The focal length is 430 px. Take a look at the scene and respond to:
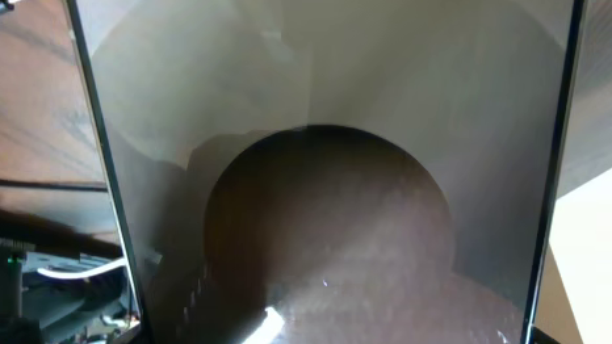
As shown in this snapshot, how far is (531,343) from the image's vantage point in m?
0.08

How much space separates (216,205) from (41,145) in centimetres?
26.1

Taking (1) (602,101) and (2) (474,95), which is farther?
(1) (602,101)

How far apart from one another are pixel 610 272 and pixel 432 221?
799 millimetres

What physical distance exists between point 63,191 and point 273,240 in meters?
0.35

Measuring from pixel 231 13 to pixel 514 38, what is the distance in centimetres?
5.2

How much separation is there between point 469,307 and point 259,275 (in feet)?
0.15

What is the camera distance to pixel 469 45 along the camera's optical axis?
7.8 centimetres

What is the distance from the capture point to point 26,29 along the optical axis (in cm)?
19.7

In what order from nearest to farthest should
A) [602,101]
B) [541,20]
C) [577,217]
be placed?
[541,20] → [602,101] → [577,217]

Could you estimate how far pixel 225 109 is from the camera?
0.09 metres

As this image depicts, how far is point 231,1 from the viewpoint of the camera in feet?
0.27

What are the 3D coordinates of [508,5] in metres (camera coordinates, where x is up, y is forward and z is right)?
(0.030, 0.074, 0.036)

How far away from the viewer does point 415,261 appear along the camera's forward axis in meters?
0.09

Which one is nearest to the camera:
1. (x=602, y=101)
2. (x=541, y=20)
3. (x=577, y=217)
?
(x=541, y=20)

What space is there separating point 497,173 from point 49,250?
1.691 feet

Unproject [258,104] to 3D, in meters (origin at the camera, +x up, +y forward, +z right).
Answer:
(0.013, 0.087, -0.009)

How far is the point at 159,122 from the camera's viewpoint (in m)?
0.09

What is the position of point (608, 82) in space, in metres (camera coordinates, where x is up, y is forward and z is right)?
(0.074, 0.328, 0.247)

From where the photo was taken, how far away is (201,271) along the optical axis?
9.3cm

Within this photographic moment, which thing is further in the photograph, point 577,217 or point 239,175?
point 577,217

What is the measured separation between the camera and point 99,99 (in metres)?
0.09
